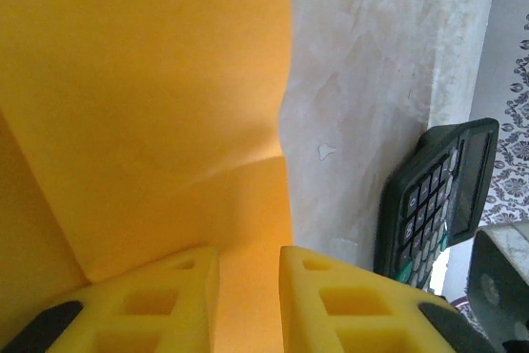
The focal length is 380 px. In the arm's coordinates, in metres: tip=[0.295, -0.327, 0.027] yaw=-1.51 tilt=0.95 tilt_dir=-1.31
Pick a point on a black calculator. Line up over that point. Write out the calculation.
Black calculator: at (437, 201)
Going straight down, the gripper lands at: (226, 253)
Gap right in the picture ≈ 0.206 m
Gap up in the picture ≈ -0.067 m (measured in the arm's xy plane; from this camera angle, the point appears above the landing spot)
Picture right, in the arm's axes = (cos(yaw), sin(yaw)) = (cos(-1.51), sin(-1.51)) = (0.061, -0.998)
Picture up, in the arm's axes = (-sin(yaw), cos(yaw)) = (0.998, 0.061)
Move = gap right × picture right + gap up × picture up = 0.206 × (0.061, -0.998) + (-0.067) × (0.998, 0.061) = (-0.054, -0.210) m
Goal = tip + move = (0.295, -0.327) + (-0.054, -0.210) = (0.241, -0.537) m
Length of the move = √((-0.054)² + (-0.210)²) = 0.217 m
Lined up to begin with (within 0.02 m)? 0.217 ≥ 0.02, so no
